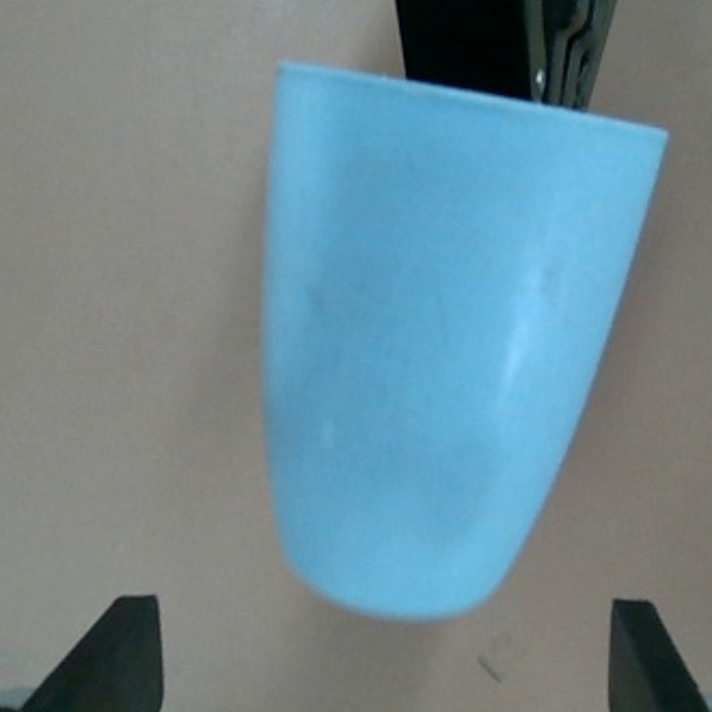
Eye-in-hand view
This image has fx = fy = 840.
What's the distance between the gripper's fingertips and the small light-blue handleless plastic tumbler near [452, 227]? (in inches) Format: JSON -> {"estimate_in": 3.3}
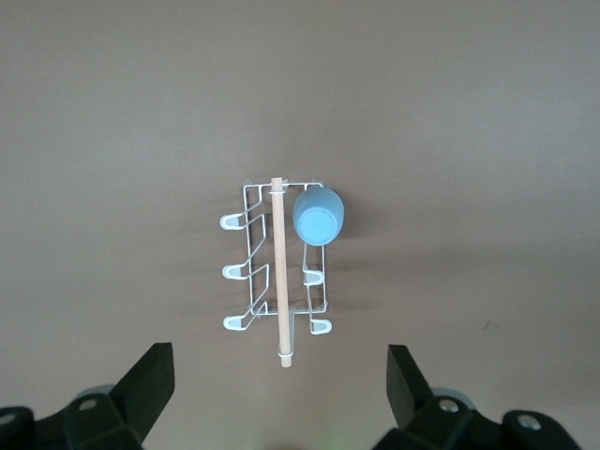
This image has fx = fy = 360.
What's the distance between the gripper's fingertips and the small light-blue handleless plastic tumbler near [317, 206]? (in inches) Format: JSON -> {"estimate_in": 12.6}
